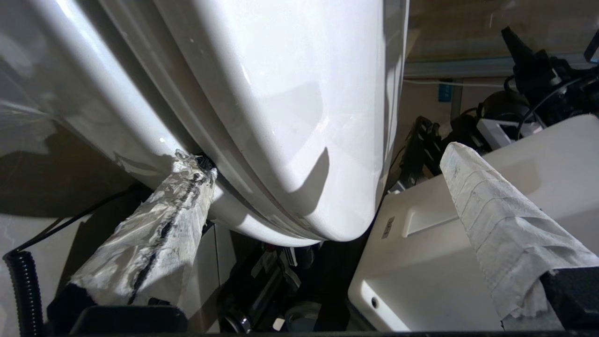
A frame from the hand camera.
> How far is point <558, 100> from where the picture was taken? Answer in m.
approximately 0.527 m
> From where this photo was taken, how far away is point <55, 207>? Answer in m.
approximately 0.442 m
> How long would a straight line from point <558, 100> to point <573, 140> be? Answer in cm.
approximately 33.0 cm
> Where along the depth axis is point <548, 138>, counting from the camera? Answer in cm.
approximately 30.2 cm
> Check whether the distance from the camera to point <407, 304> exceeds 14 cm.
yes
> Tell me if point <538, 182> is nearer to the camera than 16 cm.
no
